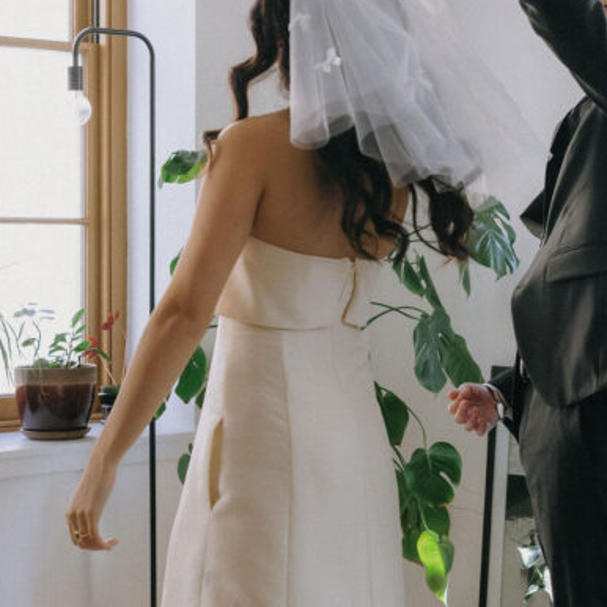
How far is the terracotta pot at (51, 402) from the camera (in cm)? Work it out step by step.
Edge pixels: (15, 397), (95, 397)
Physical size ≈ 20.0 cm
Size in pixels = 95 - 15 = 80 px
Focal length ≈ 1510 px
Depth = focal length × physical size / size in pixels = 1510 × 20.0 / 80 = 377.5 cm
